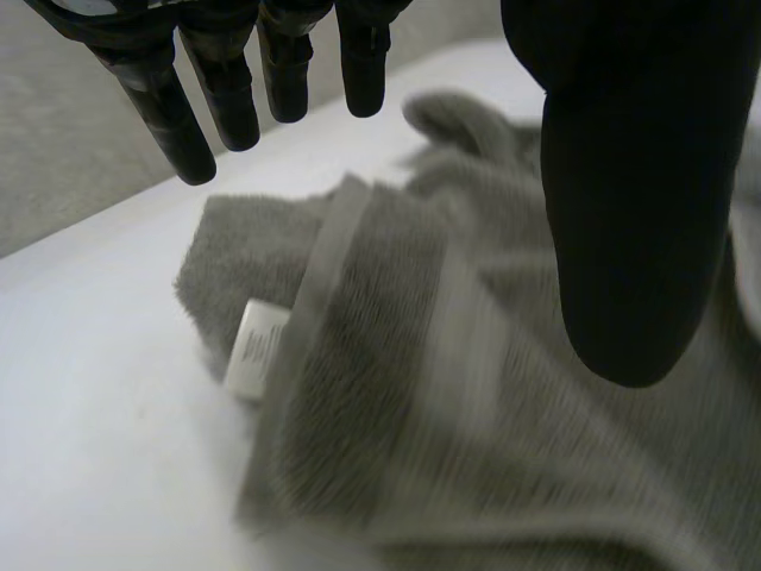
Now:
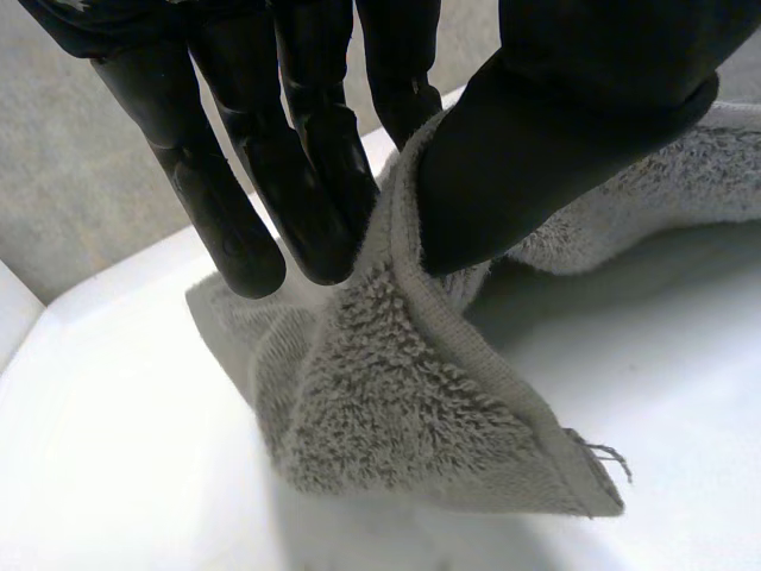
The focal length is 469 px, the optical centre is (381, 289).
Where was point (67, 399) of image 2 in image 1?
out of view
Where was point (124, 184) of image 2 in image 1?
out of view
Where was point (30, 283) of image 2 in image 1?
out of view
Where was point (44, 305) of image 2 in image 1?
out of view
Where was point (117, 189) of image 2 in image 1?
out of view
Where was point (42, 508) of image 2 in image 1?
out of view
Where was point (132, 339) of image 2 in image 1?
out of view
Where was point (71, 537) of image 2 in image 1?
out of view
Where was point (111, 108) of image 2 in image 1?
out of view
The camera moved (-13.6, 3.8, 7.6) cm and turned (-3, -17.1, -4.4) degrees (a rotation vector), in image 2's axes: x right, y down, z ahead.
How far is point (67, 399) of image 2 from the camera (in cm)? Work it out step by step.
Match in image 1: out of view, so can't triangulate
Estimated depth: about 36.0 cm
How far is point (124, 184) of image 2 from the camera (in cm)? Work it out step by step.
Match in image 1: out of view, so can't triangulate
Estimated depth: about 60.4 cm
